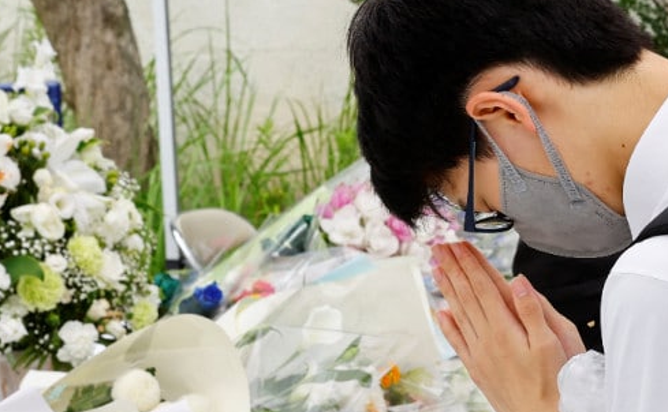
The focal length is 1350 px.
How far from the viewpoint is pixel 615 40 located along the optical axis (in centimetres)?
124

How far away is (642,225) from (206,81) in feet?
16.8

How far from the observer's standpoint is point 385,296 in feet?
7.13

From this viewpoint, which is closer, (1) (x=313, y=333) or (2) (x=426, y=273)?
(1) (x=313, y=333)

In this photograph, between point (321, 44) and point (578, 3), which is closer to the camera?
point (578, 3)

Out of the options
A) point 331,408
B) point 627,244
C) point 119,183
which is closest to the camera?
point 627,244

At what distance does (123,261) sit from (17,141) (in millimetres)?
284

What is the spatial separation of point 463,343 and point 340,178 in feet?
4.46

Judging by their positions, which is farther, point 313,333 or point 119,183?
point 119,183

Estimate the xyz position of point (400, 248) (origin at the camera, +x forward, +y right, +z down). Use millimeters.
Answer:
(2587, 128, 82)

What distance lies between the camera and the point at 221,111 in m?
6.27

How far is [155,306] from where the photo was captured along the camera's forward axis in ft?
7.80

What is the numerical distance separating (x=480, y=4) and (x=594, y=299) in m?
0.96

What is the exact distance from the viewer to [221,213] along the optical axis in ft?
11.4

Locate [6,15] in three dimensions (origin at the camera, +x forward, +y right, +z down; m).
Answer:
(7.06, -1.65, -0.96)

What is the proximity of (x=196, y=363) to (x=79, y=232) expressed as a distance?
49cm

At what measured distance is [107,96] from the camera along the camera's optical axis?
5.58m

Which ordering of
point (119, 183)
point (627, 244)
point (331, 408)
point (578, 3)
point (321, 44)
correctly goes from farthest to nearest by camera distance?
point (321, 44) → point (119, 183) → point (331, 408) → point (627, 244) → point (578, 3)

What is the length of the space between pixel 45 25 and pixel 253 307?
3.52m

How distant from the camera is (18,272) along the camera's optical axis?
2.12 m

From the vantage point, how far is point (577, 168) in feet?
4.16

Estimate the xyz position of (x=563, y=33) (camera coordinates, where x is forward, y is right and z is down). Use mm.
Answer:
(1215, 208, -157)

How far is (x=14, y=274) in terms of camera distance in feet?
6.98
